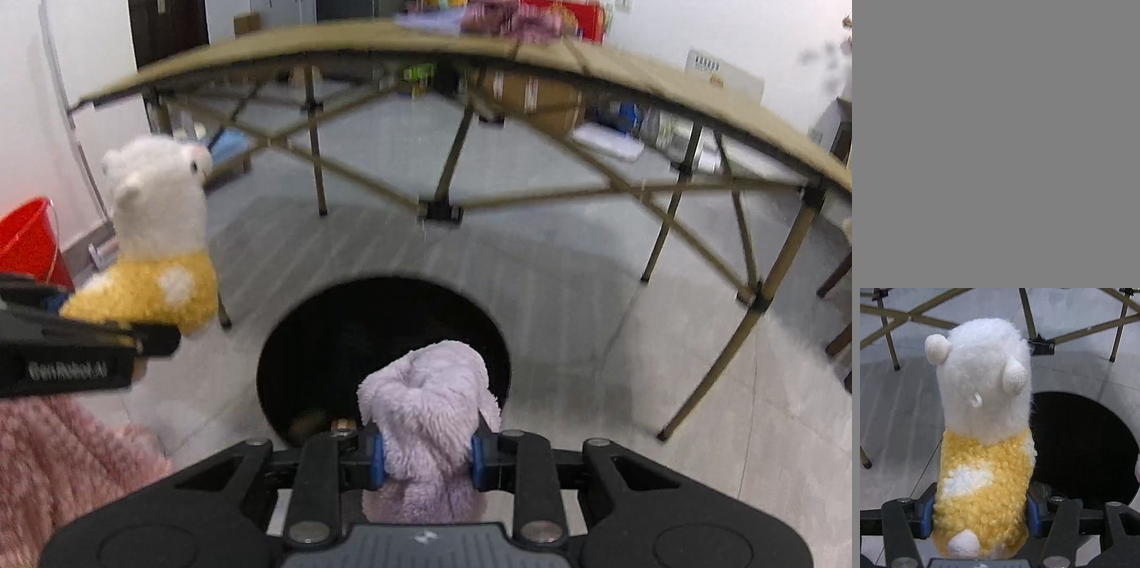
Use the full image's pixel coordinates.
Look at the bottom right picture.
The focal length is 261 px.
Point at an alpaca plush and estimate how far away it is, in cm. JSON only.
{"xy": [983, 436], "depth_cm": 12.8}
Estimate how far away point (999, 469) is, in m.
0.124
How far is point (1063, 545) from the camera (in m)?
0.069
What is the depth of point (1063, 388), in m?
0.829
